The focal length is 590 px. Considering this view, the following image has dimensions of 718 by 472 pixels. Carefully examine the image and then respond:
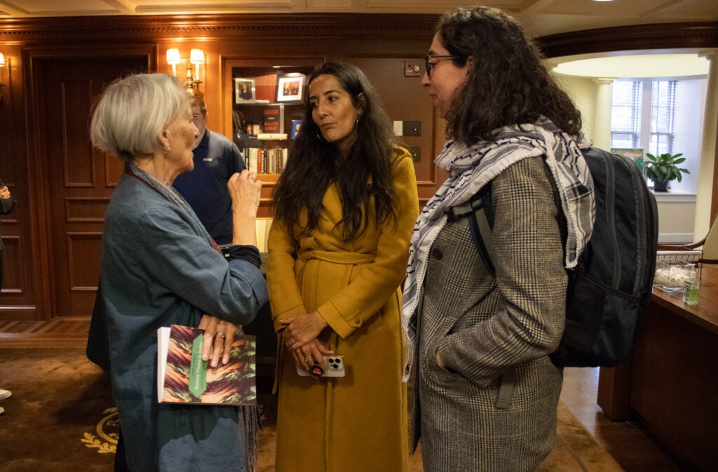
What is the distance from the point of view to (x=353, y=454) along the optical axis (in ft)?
6.16

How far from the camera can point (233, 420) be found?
4.54 ft

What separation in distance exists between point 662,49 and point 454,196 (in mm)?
5192

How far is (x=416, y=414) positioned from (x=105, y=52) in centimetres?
484

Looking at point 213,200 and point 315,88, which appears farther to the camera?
point 213,200

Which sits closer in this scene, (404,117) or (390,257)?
(390,257)

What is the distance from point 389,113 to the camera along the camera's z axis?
520 cm

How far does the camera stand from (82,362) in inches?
163

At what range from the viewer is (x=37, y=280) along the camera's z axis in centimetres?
525

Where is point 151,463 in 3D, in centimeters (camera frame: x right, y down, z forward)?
(-48, 52, 136)

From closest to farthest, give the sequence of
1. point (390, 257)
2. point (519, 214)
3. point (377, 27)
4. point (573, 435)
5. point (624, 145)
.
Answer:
point (519, 214) → point (390, 257) → point (573, 435) → point (377, 27) → point (624, 145)

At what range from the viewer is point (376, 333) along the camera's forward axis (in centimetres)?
191

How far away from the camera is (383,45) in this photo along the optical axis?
5113mm

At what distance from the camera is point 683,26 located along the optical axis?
5281mm

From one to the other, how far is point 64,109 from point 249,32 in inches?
70.3

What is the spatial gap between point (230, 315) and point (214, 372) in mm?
134

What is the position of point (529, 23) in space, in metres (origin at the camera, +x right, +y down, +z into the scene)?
(1.50, -1.86, 5.19)

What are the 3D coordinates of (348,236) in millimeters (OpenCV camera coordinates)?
(-34, 0, 1879)

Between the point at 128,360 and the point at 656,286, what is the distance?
2496mm

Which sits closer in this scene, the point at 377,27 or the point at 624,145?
the point at 377,27

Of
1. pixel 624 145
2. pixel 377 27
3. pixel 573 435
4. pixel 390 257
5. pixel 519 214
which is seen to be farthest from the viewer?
pixel 624 145

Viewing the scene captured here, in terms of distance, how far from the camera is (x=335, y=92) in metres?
1.93

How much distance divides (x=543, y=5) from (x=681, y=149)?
7394 mm
